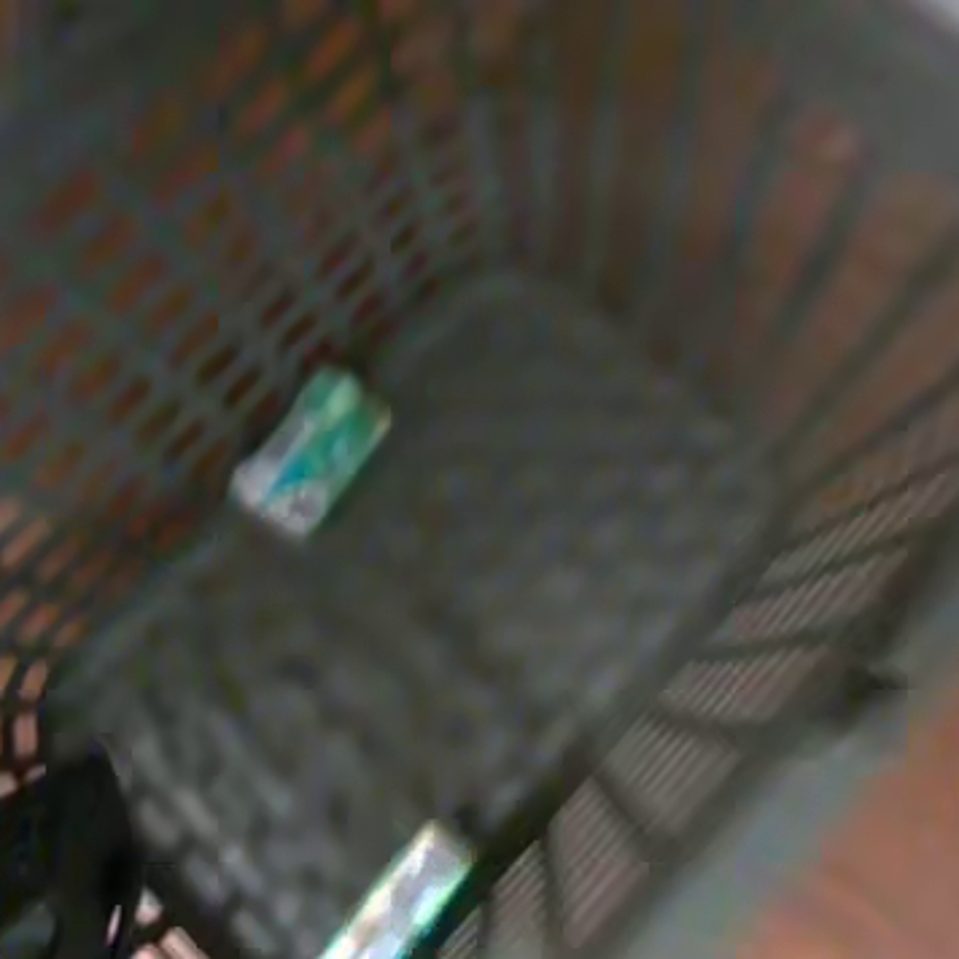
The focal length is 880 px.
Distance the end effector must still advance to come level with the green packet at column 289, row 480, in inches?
11.9 inches forward.
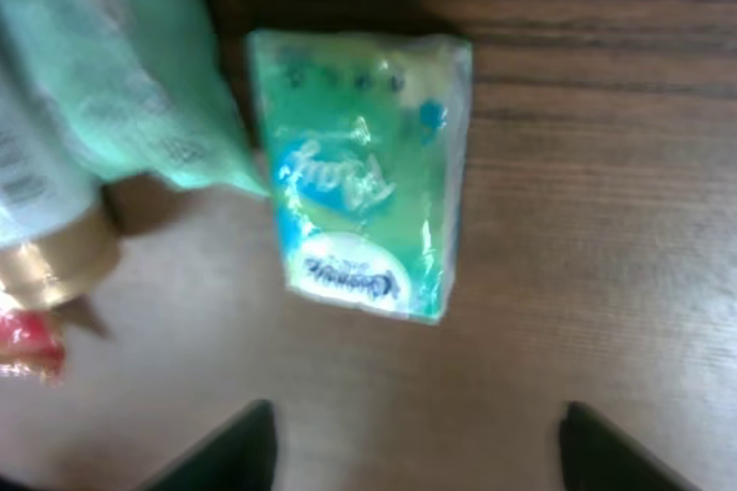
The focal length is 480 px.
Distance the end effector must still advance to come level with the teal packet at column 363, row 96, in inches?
1.7 inches forward.
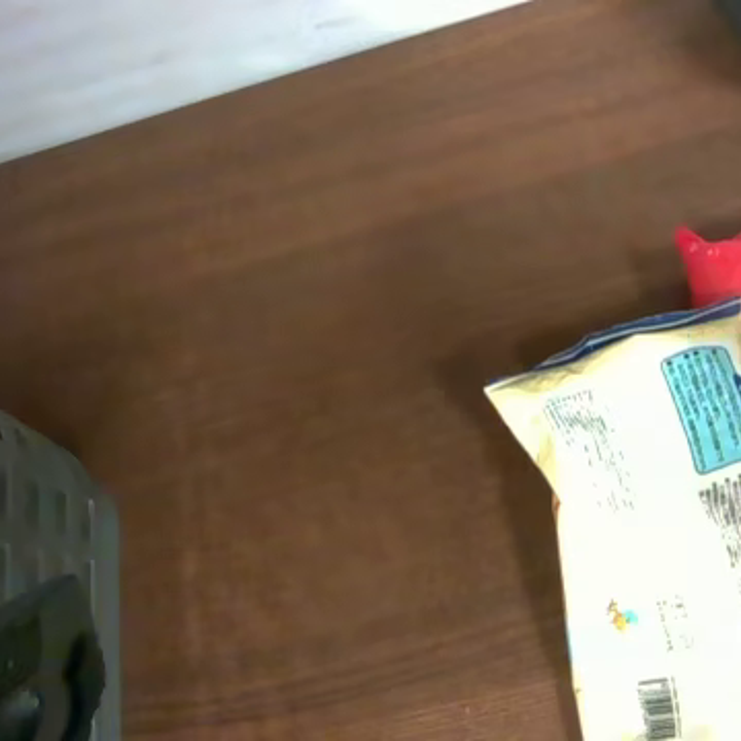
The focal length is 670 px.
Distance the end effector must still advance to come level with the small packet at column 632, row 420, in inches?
8.3 inches forward.
